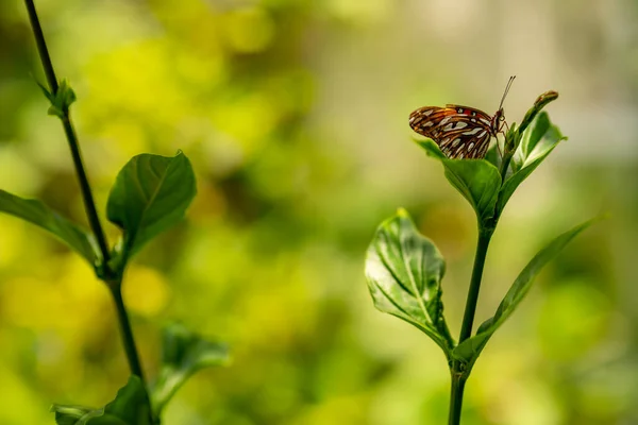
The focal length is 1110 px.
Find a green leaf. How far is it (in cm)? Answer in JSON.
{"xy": [515, 296], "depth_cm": 48.9}
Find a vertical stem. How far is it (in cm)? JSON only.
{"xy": [467, 325], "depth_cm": 50.2}
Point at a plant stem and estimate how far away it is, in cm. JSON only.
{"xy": [88, 198], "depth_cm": 54.5}
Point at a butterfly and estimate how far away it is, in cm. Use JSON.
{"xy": [459, 128], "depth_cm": 52.6}
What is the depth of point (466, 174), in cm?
48.6
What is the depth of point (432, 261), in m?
0.568
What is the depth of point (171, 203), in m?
0.591
